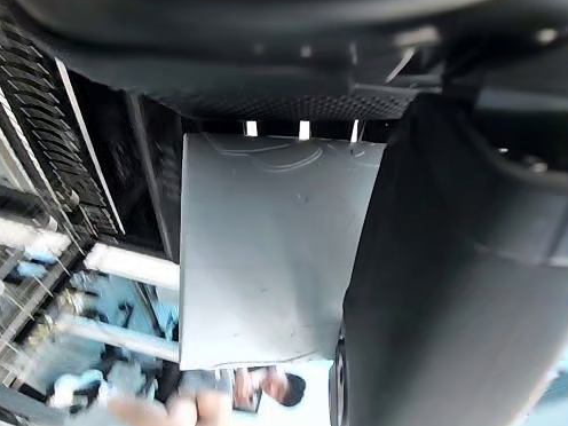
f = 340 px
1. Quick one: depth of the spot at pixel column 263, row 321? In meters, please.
0.093
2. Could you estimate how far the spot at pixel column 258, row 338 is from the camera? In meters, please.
0.094
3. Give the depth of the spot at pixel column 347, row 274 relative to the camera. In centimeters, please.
9.3
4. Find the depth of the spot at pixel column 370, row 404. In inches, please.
2.8
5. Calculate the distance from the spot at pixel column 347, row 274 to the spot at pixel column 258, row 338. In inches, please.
1.2
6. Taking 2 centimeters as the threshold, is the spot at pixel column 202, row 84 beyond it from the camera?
Yep.
